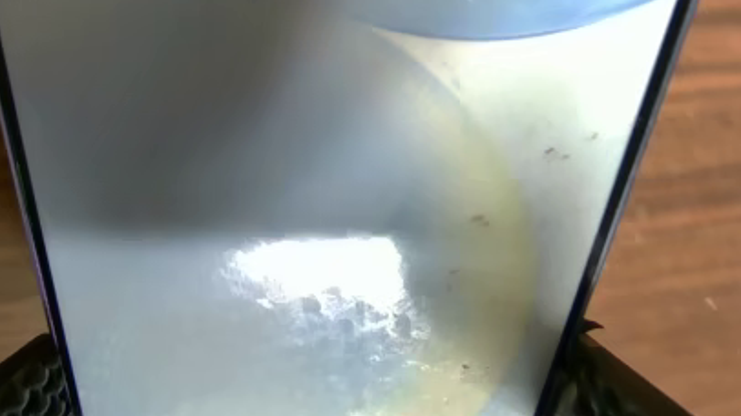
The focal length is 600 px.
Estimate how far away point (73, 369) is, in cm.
8.3
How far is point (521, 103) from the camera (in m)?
0.072
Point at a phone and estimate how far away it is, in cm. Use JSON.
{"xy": [334, 28], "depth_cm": 6.8}
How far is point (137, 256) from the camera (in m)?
0.082
